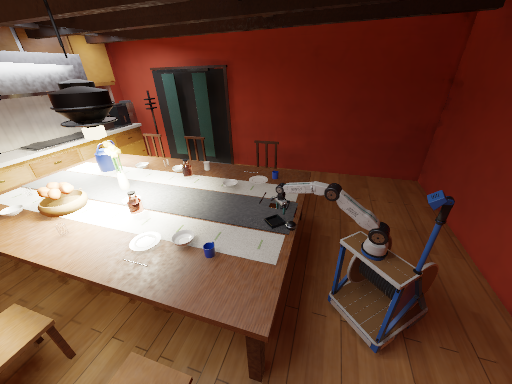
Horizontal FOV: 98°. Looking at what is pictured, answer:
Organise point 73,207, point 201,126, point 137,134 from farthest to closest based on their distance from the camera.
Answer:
point 137,134
point 201,126
point 73,207

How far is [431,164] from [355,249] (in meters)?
3.443

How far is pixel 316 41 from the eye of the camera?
155.63 inches

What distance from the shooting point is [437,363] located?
5.770 ft

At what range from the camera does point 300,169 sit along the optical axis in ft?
16.983

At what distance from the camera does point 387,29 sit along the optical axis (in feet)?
11.787

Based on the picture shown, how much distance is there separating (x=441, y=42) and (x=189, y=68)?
4533 millimetres

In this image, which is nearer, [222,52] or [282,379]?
[282,379]

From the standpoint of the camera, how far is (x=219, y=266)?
170.8 centimetres

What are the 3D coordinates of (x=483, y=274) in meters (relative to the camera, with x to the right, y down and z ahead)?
(2.520, 0.914, 2.467)

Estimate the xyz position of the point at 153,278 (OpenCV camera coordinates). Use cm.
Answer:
(-74.9, 63.2, 162.6)

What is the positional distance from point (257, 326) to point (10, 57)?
5009 mm

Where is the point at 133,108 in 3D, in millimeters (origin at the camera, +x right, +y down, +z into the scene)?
(-2992, -2040, 5439)

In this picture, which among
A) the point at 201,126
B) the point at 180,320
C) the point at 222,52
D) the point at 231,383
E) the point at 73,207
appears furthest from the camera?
the point at 201,126

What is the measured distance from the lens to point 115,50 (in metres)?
5.210

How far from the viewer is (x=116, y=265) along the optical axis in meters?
1.747

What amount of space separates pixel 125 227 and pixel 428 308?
3.042 meters

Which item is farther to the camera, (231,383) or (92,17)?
(92,17)

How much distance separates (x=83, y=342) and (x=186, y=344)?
3.039ft

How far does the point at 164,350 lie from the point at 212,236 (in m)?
1.031

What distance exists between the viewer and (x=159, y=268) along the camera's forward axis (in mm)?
1708

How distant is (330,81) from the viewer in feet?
13.688

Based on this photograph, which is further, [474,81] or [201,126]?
[201,126]
